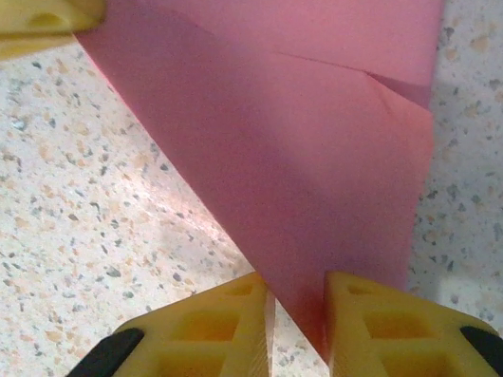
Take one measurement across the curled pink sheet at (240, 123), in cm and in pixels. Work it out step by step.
True size ≈ 7.6 cm
Endpoints: (135, 113), (430, 142)
Size in pixels = sqrt((430 - 135)^2 + (142 - 113)^2) = 296 px
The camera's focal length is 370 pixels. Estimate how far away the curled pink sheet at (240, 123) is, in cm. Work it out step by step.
Distance from the camera = focal length * true size / size in pixels = 370 * 7.6 / 296 = 9.5 cm
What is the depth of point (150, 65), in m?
0.094
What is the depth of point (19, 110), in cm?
11.0
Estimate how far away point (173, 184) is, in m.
0.105
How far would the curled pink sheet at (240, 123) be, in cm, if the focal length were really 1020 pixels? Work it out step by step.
Distance from the camera = focal length * true size / size in pixels = 1020 * 7.6 / 296 = 26.2 cm
